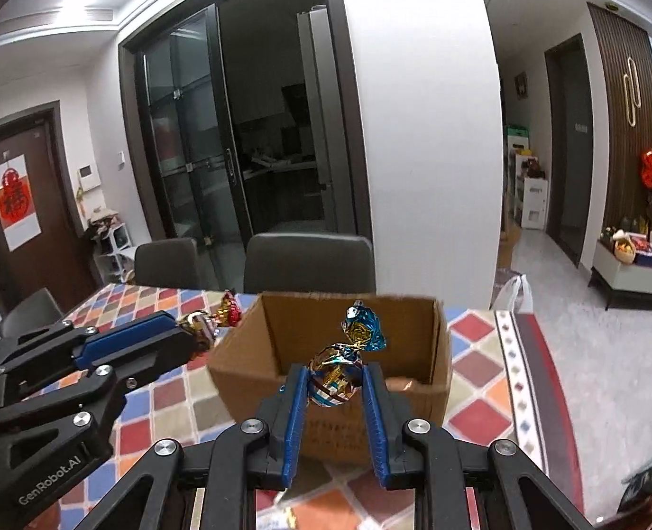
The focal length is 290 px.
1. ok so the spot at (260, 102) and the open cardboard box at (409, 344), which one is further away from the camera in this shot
spot at (260, 102)
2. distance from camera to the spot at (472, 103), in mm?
941
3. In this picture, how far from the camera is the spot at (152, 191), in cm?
177.2
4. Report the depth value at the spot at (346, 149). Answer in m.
1.287
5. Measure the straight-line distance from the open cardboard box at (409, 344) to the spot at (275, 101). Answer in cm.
369.7
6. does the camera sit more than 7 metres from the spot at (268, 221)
no
